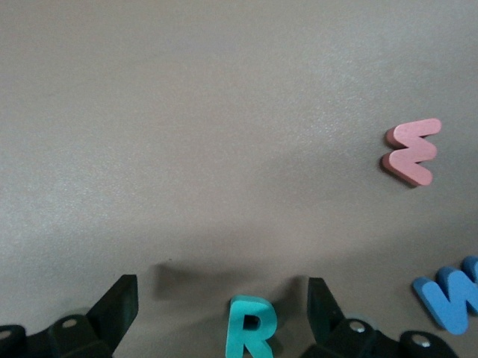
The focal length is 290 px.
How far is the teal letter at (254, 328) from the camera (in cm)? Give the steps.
Real span: about 2.4 cm
Opposite edges: (229, 325), (275, 331)
Apparent span = sqrt((275 - 229)^2 + (331 - 325)^2) = 46 px
Depth = focal length * real span / apparent span = 290 * 2.4 / 46 = 15.1 cm
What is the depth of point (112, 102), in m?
0.16
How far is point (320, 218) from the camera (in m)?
0.16
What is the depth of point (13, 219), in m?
0.16
